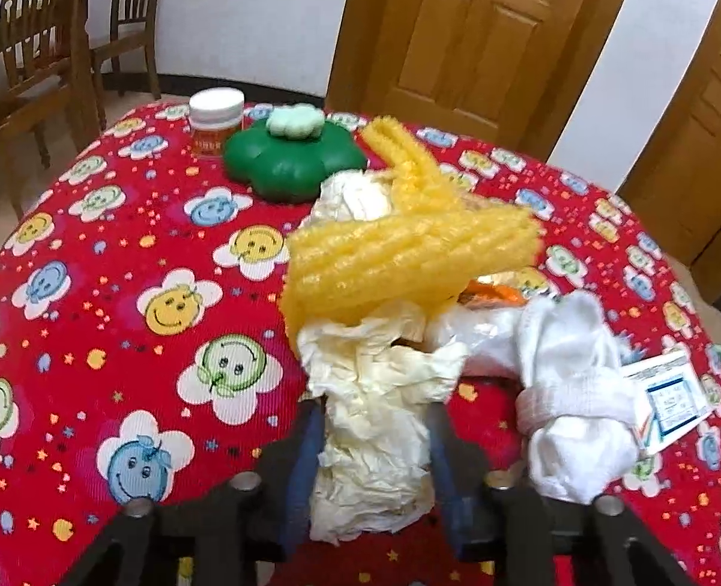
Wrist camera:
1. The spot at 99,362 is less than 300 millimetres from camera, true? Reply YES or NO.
YES
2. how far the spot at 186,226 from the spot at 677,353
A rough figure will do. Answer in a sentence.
The actual distance between the spot at 186,226 and the spot at 677,353 is close to 304 millimetres.
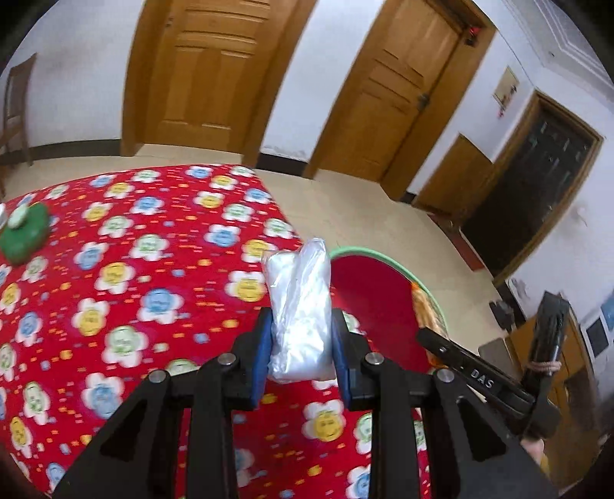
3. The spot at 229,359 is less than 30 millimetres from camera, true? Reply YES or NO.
NO
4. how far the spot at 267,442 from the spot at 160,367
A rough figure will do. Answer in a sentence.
The actual distance between the spot at 267,442 and the spot at 160,367 is close to 100 millimetres.
